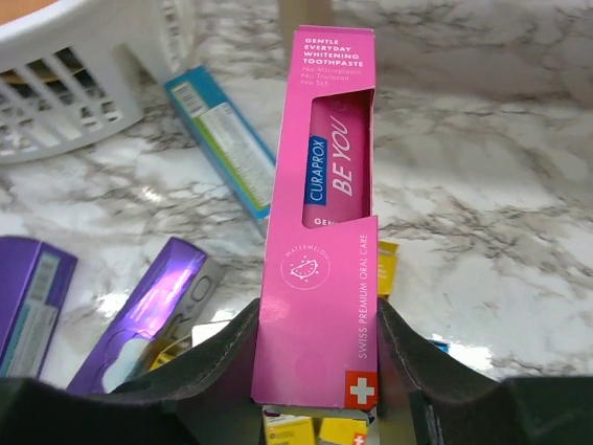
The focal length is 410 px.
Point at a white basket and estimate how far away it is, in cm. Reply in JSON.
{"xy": [90, 46], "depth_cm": 32.4}
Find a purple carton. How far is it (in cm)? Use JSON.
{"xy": [162, 308], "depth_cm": 33.1}
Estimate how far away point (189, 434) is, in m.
0.06
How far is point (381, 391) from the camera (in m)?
0.10
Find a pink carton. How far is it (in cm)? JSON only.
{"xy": [316, 360], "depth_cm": 12.1}
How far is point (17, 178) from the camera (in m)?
0.42
